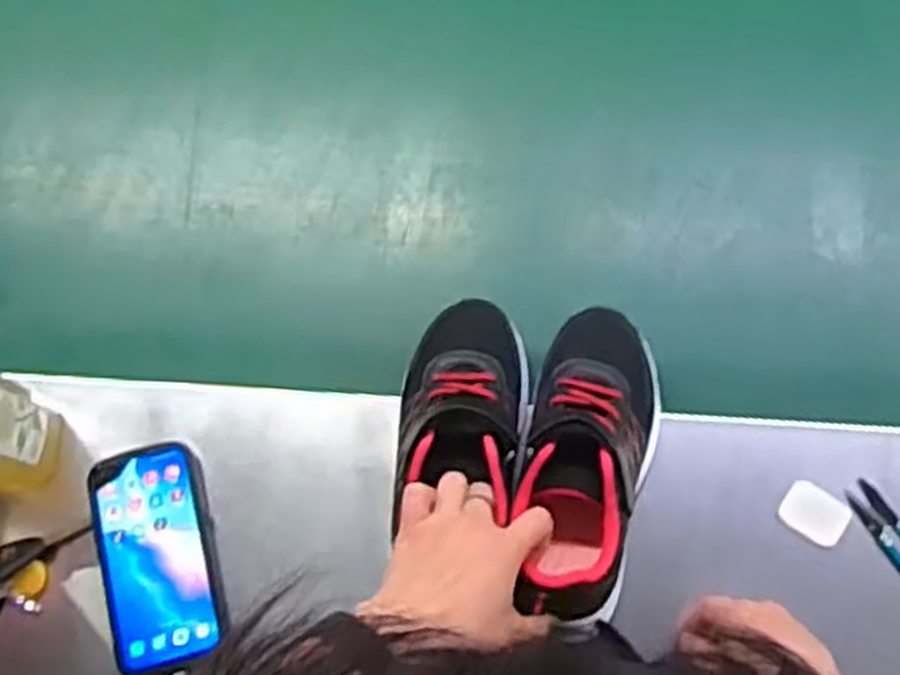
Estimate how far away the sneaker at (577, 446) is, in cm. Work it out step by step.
Edge pixels: (617, 310), (551, 617)
Real size parallel to the image plane ≈ 21.4 cm
Size in the image = √((617 - 551)² + (617 - 310)²) = 314 px
Focal length ≈ 1000 px
Depth = focal length · real size / size in the image = 1000 · 21.4 / 314 = 68.2 cm
